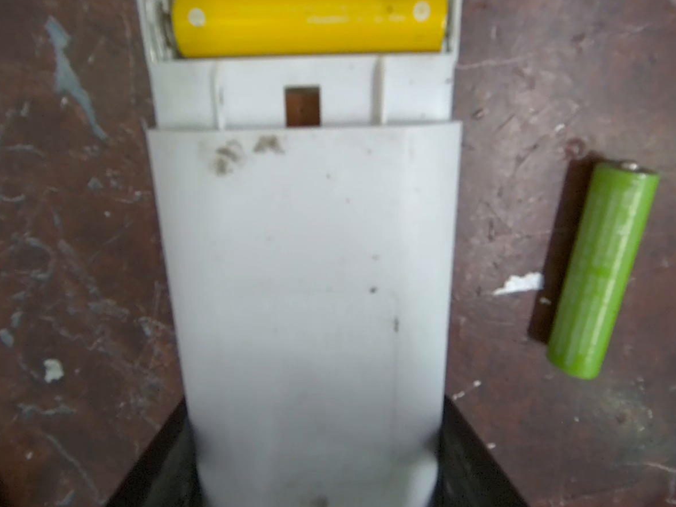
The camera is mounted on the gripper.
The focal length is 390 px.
Toward which side of the frame must the green battery at (621, 183) be moved to get to the yellow battery at (343, 17)? Select left or right.
1: right 2: left
2: left
Within the camera frame, is the green battery at (621, 183) situated up or down from the yellow battery at (343, 17)?
1: down 2: up
1: down
